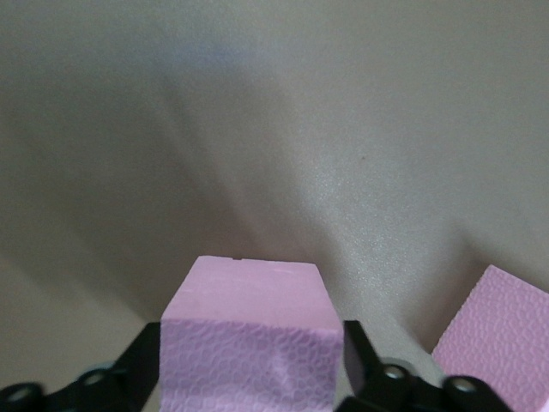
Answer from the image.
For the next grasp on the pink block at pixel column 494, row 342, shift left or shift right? Right, judging by the image.
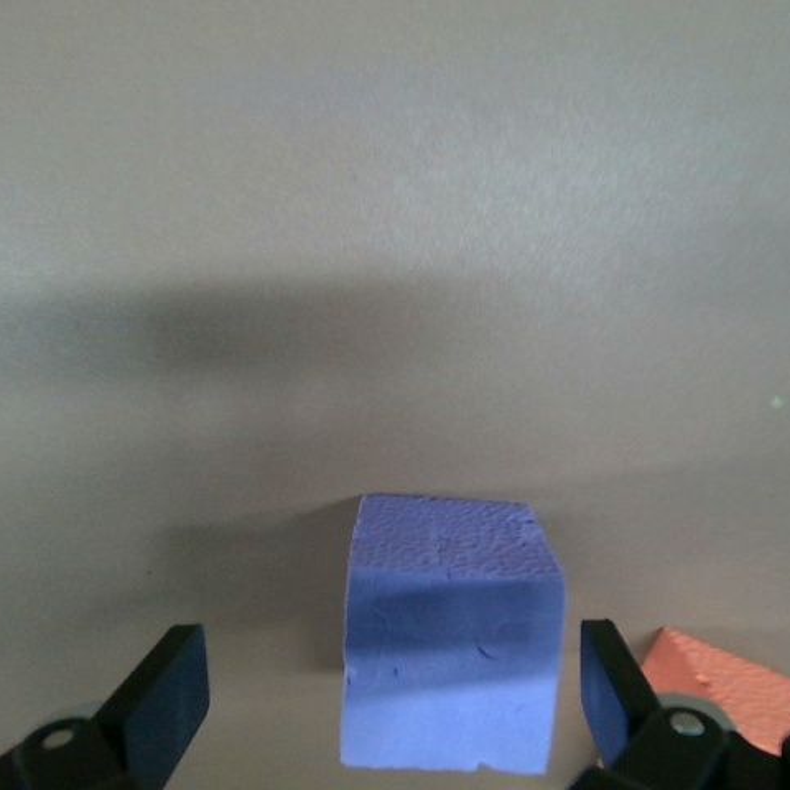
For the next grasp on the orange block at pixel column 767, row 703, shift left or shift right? Right, judging by the image.
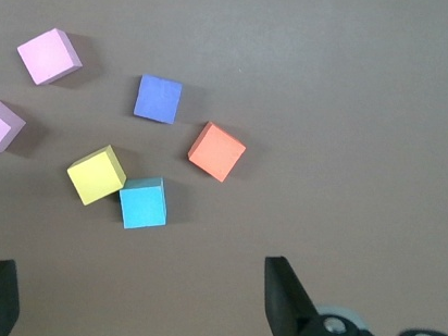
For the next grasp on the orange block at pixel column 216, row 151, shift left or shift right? Right, judging by the image.
